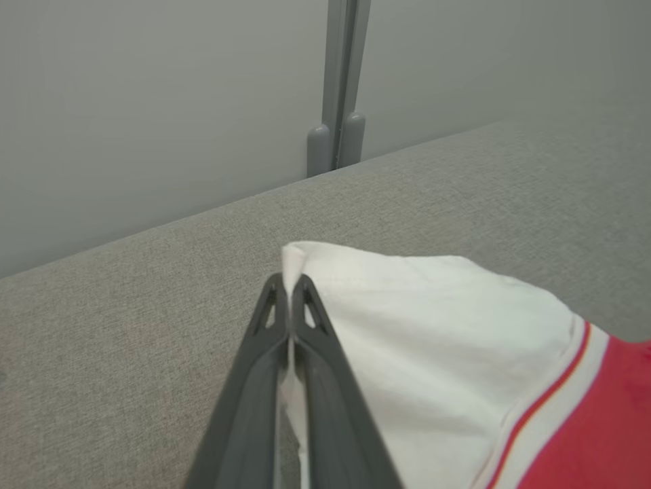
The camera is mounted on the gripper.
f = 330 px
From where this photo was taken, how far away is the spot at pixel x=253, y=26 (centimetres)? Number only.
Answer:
39.1
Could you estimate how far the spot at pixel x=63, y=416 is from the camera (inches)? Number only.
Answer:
6.0
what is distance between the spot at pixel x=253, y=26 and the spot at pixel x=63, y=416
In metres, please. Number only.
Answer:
0.423
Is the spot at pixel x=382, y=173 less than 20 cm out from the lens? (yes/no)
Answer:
No.
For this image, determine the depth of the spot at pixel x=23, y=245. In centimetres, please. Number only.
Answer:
44.8
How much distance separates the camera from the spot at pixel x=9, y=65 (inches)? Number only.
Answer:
11.9
